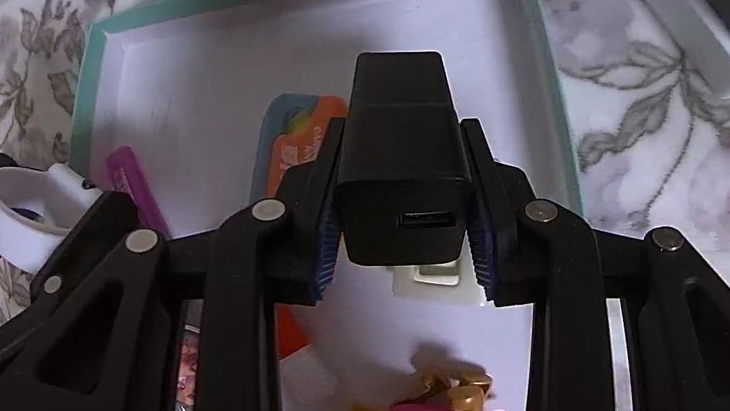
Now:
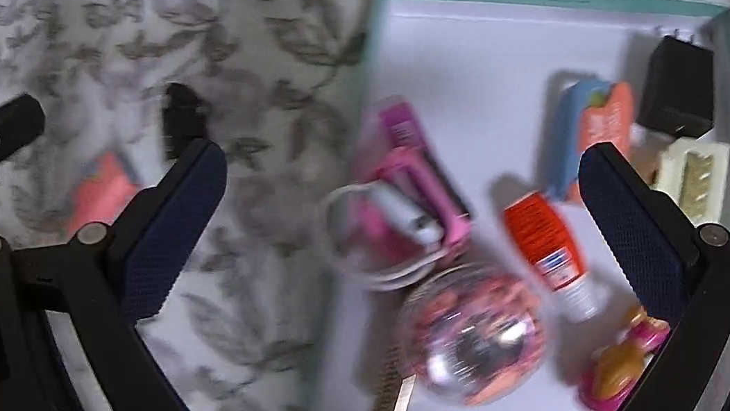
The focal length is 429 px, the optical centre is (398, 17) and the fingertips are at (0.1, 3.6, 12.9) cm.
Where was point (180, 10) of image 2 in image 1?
[4, 81]
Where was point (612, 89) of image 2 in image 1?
[316, 108]
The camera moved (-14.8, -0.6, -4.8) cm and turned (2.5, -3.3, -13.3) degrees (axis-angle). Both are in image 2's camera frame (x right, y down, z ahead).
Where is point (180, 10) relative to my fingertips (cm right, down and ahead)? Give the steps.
In image 1: (4, 81)
Lens distortion: too large to triangulate
Depth ≈ 30.4 cm
Right of the camera ≈ -17.0 cm
Down from the camera ≈ -0.5 cm
From the fingertips = (right, down, depth) − fingertips = (-17.0, -0.5, 30.4) − (0.1, 3.6, 12.9) = (-17.1, -4.1, 17.5) cm
Between the fingers? no
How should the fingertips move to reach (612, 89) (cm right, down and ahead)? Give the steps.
In image 1: (316, 108)
Lens distortion: too large to triangulate
Depth ≈ 21.0 cm
Right of the camera ≈ 11.6 cm
Down from the camera ≈ 3.9 cm
From the fingertips = (right, down, depth) − fingertips = (11.6, 3.9, 21.0) − (0.1, 3.6, 12.9) = (11.5, 0.3, 8.1) cm
Between the fingers? no
